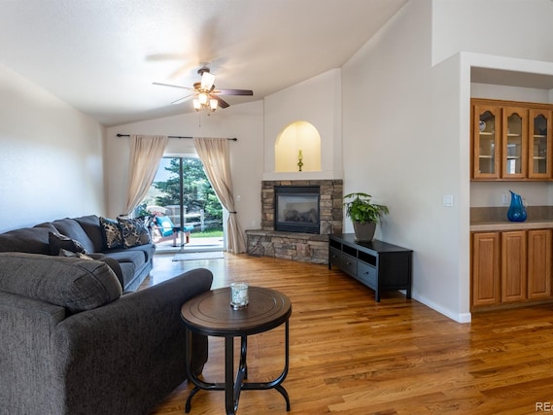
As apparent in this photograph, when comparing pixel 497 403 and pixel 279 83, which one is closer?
pixel 497 403

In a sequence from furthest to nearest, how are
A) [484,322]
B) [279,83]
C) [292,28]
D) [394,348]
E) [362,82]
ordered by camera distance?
[279,83] > [362,82] > [292,28] > [484,322] > [394,348]

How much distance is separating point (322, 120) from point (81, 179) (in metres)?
4.18

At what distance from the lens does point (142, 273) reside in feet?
13.5

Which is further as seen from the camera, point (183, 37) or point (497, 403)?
point (183, 37)

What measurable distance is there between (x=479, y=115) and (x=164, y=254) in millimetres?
5867

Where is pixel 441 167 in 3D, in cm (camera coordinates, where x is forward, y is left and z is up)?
(308, -173, 42)

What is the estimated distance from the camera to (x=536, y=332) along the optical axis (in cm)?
266

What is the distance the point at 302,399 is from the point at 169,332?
36.2 inches

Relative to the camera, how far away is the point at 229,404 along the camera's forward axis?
1.56 metres

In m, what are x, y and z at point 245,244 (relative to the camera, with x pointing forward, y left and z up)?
(6.47, 0.66, -0.79)

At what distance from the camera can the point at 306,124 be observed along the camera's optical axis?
6511 mm

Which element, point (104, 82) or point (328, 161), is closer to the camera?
point (104, 82)

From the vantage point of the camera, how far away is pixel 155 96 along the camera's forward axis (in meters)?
4.69

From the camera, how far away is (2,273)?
62.3 inches

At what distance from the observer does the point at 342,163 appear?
5.48m

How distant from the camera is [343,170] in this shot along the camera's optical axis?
5.48m

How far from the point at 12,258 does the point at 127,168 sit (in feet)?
16.3

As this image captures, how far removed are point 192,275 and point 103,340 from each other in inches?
29.2

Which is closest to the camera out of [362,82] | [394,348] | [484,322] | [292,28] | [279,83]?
[394,348]

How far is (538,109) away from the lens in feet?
10.6

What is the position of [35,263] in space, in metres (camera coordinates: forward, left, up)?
(1.56, 1.21, -0.28)

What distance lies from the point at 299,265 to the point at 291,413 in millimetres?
3527
